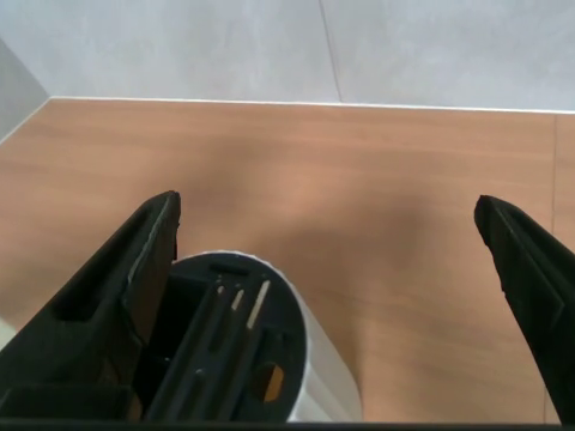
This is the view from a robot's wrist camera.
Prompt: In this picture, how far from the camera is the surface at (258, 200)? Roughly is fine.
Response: In camera coordinates, the surface at (258, 200) has a depth of 0.59m.

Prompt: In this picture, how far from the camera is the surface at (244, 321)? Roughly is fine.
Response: In camera coordinates, the surface at (244, 321) has a depth of 0.24m.

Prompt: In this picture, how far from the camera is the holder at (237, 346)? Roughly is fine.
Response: In camera coordinates, the holder at (237, 346) has a depth of 0.23m.

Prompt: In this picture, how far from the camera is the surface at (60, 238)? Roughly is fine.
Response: In camera coordinates, the surface at (60, 238) has a depth of 0.67m.

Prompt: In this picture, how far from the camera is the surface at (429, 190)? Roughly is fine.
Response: In camera coordinates, the surface at (429, 190) has a depth of 0.51m.

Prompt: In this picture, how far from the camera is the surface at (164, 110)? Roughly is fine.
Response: In camera coordinates, the surface at (164, 110) has a depth of 0.85m.

